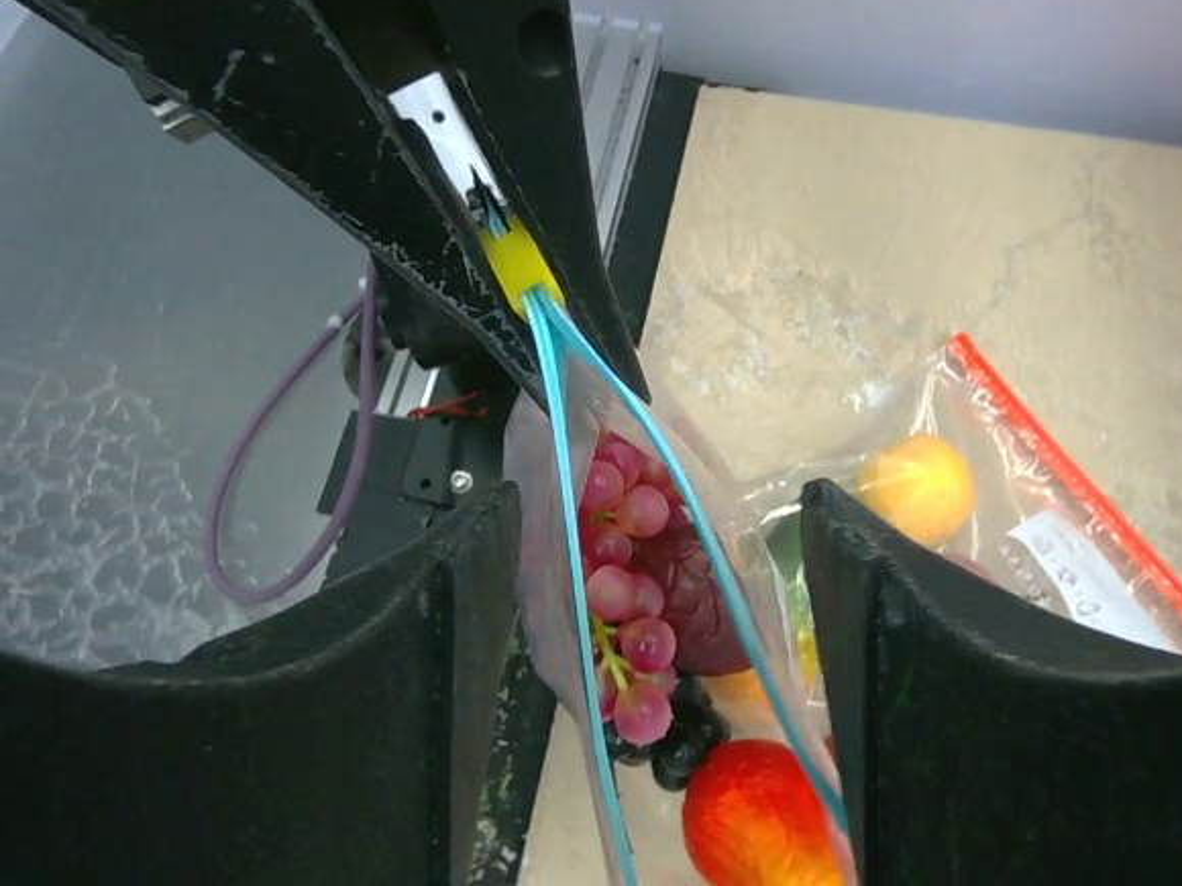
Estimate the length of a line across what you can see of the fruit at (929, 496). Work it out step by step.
Actual span ≈ 5.5 cm
Edges: (884, 451), (960, 527)
Span in pixels = sqrt((960 - 884)^2 + (527 - 451)^2) = 107 px
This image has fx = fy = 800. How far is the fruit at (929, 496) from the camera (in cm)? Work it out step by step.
Depth = focal length * actual span / span in pixels = 800 * 5.5 / 107 = 41.1 cm
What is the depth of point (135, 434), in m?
0.487
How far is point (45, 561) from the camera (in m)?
0.457
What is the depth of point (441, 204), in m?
0.115
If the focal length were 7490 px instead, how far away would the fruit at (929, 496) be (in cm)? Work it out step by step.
Depth = focal length * actual span / span in pixels = 7490 * 5.5 / 107 = 385.0 cm
